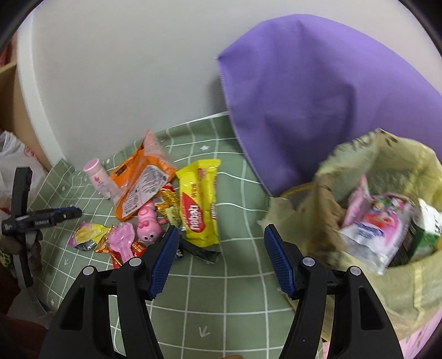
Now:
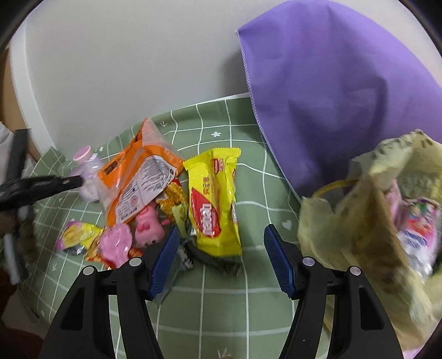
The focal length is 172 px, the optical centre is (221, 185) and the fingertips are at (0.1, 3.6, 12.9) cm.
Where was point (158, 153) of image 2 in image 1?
[154, 163]
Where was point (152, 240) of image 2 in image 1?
[151, 235]
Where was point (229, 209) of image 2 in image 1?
[209, 208]
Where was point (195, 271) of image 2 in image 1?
[184, 259]
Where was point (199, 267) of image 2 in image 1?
[187, 256]
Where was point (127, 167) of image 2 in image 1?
[133, 171]
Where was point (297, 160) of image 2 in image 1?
[275, 167]
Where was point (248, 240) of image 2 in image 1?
[225, 233]
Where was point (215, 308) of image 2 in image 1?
[199, 291]
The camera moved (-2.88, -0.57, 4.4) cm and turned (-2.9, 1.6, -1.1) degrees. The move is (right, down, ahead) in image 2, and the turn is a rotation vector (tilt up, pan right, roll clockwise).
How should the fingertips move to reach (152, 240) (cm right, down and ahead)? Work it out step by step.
In image 1: (151, 235)
Lens distortion: small
Without the rotation = (151, 235) rotated by (2.9, -1.6, 1.1) degrees = (145, 225)
Parallax in y = 225 - 240 = -15 px
Pixels from centre = 225 - 185 = 40 px
Depth = (focal length * move down - pixels from centre * move ahead) / parallax = (172 * (-0.57) - 40 * 4.4) / (-15) = (-98.04 - 176) / (-15) = -274.04 / (-15) = 18.3 cm
Right of the camera ≈ -8.1 cm
Down from the camera ≈ 6.4 cm
Offset = (right, down, depth) - fingertips = (-8.1, 6.4, 18.3) - (0.1, 3.6, 12.9) = (-8.2, 2.8, 5.4) cm
Between the fingers? no
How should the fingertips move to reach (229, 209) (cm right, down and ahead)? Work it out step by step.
In image 1: (209, 208)
Lens distortion: small
Without the rotation = (209, 208) rotated by (2.9, -1.6, 1.1) degrees = (204, 199)
Parallax in x = 204 - 229 = -25 px
Pixels from centre = 204 - 221 = -17 px
Depth = (focal length * move right - pixels from centre * move ahead) / parallax = (172 * (-2.88) - (-17) * 4.4) / (-25) = (-495.36 - (-74.8)) / (-25) = -420.56 / (-25) = 16.8 cm
Right of the camera = (x - centre x) * depth / focal length = (229 - 221) * 16.8 / 172 = 0.8 cm
Down from the camera = (y - centre y) * depth / focal length = (209 - 185) * 16.8 / 172 = 2.3 cm
Offset = (right, down, depth) - fingertips = (0.8, 2.3, 16.8) - (0.1, 3.6, 12.9) = (0.7, -1.3, 3.9) cm
Between the fingers? no
